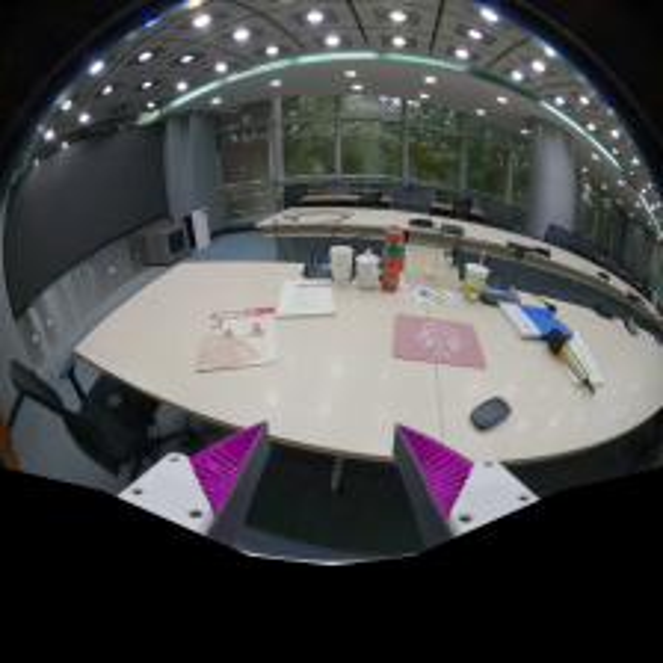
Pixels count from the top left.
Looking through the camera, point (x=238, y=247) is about 385 centimetres away.
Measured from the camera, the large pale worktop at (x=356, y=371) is 59 centimetres away.
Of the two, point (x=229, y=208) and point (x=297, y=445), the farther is point (x=229, y=208).
